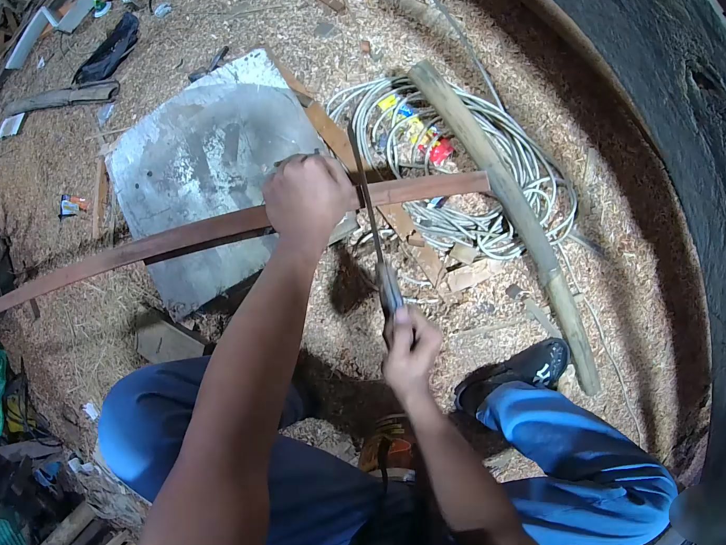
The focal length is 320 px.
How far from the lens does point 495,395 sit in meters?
0.545

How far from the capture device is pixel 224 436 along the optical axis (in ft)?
0.614

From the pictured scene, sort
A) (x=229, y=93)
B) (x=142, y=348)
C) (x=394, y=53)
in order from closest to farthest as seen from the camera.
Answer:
(x=229, y=93) < (x=394, y=53) < (x=142, y=348)

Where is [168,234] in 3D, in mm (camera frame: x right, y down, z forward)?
(-265, -56, 384)

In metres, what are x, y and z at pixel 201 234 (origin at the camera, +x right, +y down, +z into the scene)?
(-0.215, -0.053, 0.395)

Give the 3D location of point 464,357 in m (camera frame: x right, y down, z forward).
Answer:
(0.214, 0.175, 0.641)

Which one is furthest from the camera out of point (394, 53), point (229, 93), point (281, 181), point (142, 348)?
point (142, 348)

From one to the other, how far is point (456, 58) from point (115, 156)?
661 mm

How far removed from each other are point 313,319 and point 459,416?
1.254 feet

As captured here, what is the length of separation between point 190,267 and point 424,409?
0.367 meters

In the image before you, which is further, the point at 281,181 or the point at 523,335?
the point at 523,335

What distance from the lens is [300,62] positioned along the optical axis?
0.582 m

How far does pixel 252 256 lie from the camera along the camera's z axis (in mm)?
418

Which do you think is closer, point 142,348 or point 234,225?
point 234,225

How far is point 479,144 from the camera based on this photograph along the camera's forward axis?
482mm

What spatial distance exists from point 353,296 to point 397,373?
281 millimetres

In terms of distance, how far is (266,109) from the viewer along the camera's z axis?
0.404m

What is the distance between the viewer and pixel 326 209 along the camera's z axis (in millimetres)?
367

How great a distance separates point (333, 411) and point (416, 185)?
48.9 cm

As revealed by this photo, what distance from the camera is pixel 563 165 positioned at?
52.4 centimetres

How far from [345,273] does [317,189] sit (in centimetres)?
27.5

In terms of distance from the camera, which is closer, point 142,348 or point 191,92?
point 191,92

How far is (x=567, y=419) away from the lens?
408 mm
